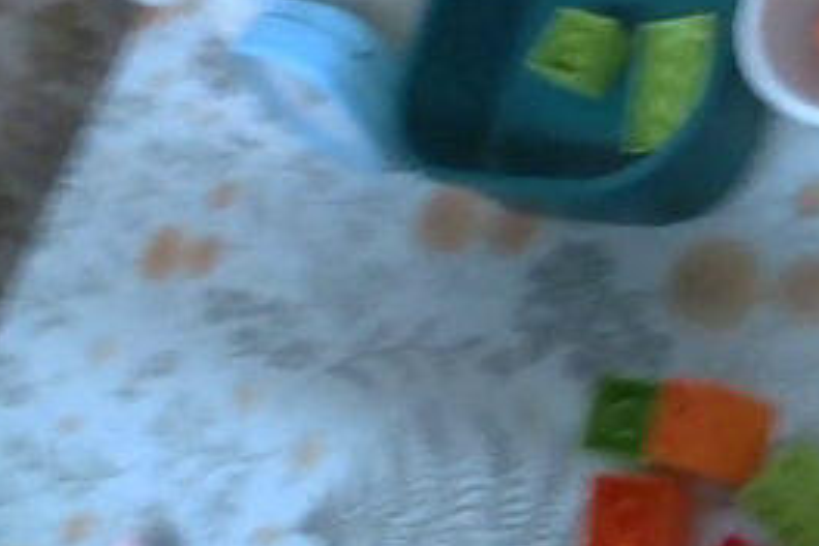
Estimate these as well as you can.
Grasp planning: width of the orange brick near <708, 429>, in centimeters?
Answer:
4.0
